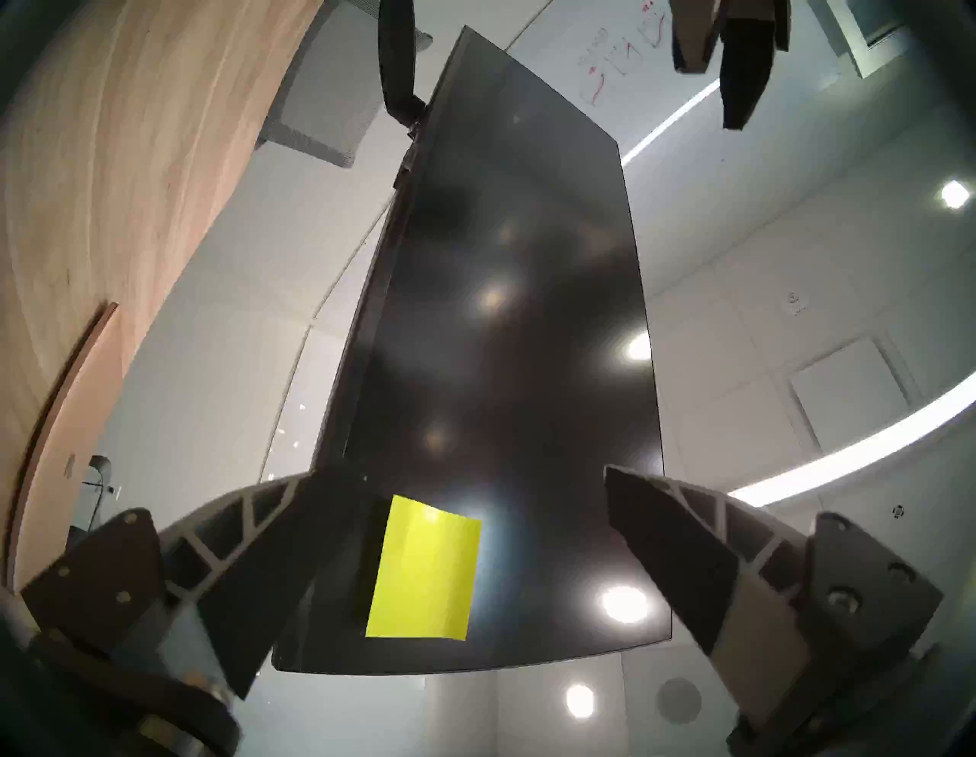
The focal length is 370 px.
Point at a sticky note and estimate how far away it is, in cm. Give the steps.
Location: (424, 570)
Edge pixels: (415, 638), (439, 509)
Size in pixels = √((439 − 415)² + (638 − 509)²) = 131 px
True size ≈ 7.6 cm
Distance from the camera = focal length × true size ÷ size in pixels = 370 × 7.6 ÷ 131 = 21.5 cm
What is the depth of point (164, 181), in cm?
31.9
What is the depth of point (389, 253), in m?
0.292
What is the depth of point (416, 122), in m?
0.501
